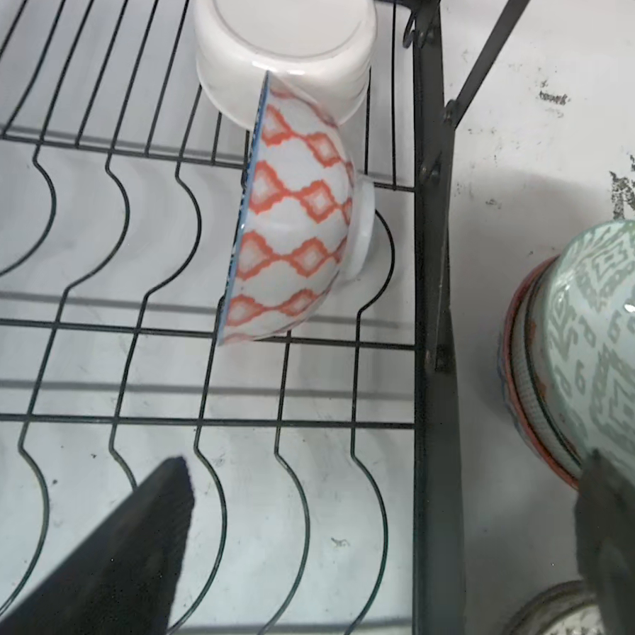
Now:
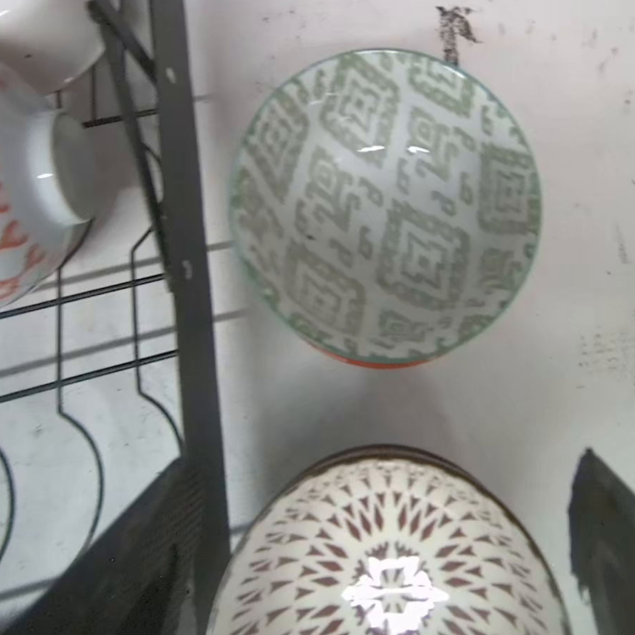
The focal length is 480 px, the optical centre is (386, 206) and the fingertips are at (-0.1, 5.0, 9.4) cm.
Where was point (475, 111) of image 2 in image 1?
out of view
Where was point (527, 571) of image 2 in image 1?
out of view
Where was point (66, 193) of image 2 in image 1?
[367, 254]
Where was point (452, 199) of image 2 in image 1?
out of view
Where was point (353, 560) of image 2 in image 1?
out of view
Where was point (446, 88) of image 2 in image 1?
out of view
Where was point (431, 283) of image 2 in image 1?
out of view
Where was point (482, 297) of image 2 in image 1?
out of view
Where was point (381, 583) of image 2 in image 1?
out of view
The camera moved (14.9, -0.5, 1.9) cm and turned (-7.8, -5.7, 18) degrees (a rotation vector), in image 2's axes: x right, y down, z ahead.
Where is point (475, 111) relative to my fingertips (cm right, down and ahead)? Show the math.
In image 1: out of view, so can't triangulate
Depth by eye ≈ 20.3 cm
Right of the camera ≈ 3.8 cm
Down from the camera ≈ -3.8 cm
From the fingertips = (right, down, depth) - fingertips = (3.8, -3.8, 20.3) - (-0.1, 5.0, 9.4) = (3.9, -8.8, 10.9) cm
Would the fingertips close on that exact spot? no
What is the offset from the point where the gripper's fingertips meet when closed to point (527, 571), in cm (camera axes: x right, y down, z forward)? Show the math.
In image 1: out of view, so can't triangulate
Depth by eye ≈ 15.9 cm
Right of the camera ≈ 4.7 cm
Down from the camera ≈ 11.4 cm
From the fingertips = (right, down, depth) - fingertips = (4.7, 11.4, 15.9) - (-0.1, 5.0, 9.4) = (4.8, 6.4, 6.5) cm
Would the fingertips close on that exact spot? no
